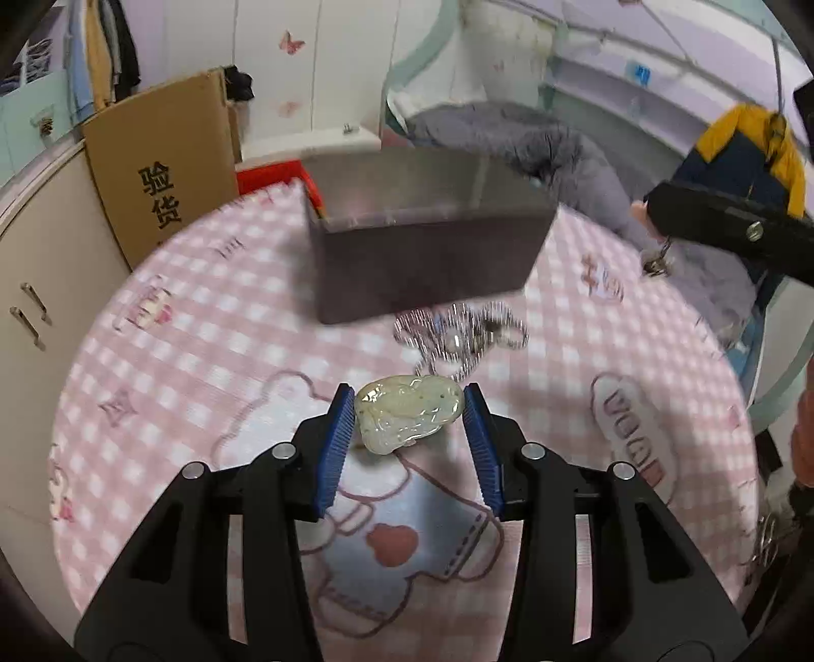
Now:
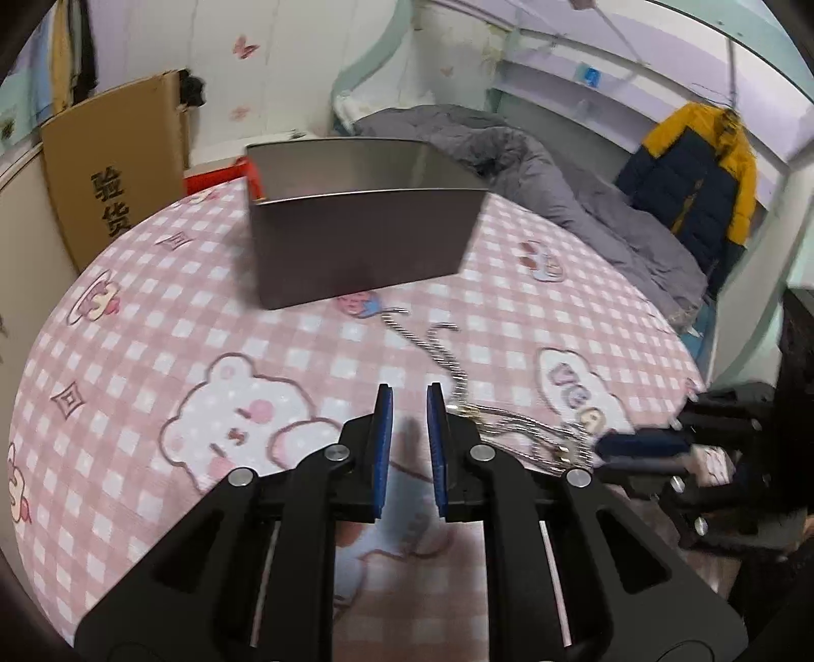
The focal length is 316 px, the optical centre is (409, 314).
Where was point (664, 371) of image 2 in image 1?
[712, 398]
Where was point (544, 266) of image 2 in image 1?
[604, 285]
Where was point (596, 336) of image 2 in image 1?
[650, 362]
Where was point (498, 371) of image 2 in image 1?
[555, 399]
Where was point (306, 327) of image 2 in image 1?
[366, 347]
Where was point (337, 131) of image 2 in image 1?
[390, 127]
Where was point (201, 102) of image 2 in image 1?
[249, 97]
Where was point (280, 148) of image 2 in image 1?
[339, 161]
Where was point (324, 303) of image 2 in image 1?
[384, 320]
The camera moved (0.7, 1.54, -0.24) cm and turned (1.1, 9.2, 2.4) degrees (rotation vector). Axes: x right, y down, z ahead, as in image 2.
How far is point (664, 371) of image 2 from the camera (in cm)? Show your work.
Match in image 1: (712, 398)
Lens distortion: too large to triangulate
Estimated depth ≈ 20.3 cm
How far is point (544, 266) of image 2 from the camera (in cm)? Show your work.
Match in image 1: (604, 285)
Lens distortion: too large to triangulate
Estimated depth ≈ 26.2 cm
